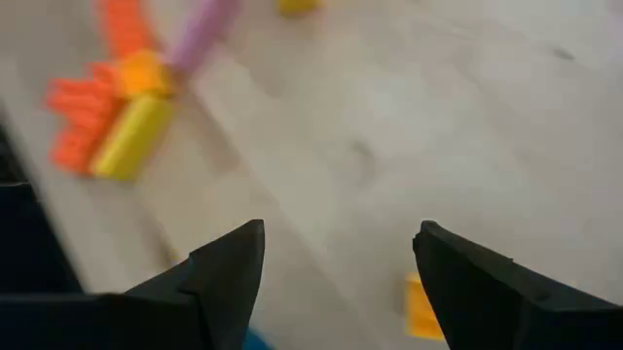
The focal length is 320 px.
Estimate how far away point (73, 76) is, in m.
0.300
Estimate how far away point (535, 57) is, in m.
0.190
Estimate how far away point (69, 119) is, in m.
0.269
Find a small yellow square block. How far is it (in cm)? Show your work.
Pixel: (143, 74)
Edges: (120, 75), (166, 71)
Size in pixels = √((166 − 120)² + (75 − 71)²) = 46 px
True size ≈ 3.7 cm
Depth = focal length × true size / size in pixels = 320 × 3.7 / 46 = 25.7 cm
